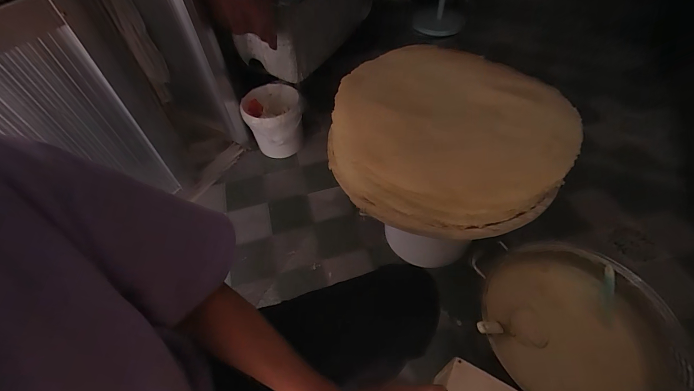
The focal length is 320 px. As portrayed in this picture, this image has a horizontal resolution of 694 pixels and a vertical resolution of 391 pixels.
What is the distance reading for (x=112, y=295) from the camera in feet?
0.678

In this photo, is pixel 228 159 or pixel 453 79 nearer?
pixel 453 79

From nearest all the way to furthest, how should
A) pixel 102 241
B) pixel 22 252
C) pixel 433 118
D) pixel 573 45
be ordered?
pixel 22 252 → pixel 102 241 → pixel 433 118 → pixel 573 45

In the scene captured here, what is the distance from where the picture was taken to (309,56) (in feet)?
3.438

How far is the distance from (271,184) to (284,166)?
0.088 m

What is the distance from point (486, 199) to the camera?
0.534 metres

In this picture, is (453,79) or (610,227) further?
(610,227)

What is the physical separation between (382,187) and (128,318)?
440 mm

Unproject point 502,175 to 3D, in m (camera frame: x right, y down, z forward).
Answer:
(0.276, -0.036, 0.572)

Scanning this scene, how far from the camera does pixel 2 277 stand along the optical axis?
15.7cm

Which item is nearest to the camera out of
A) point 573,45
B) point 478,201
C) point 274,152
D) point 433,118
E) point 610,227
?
point 478,201

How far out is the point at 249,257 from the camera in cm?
100.7

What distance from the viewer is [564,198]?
919 mm

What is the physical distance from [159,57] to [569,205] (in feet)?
4.653

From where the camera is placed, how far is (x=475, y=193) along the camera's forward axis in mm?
545

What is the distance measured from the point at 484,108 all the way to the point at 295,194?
72.7 cm

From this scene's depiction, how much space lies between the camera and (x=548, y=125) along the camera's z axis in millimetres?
640

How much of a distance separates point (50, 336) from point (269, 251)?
0.866 meters

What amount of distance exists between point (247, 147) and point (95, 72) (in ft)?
1.964

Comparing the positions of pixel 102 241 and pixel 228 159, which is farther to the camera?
pixel 228 159

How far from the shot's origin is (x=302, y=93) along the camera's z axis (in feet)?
4.149

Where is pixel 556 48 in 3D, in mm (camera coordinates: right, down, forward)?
(937, -657, 1442)

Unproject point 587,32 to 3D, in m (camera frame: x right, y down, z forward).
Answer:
(1.023, -0.693, 1.374)
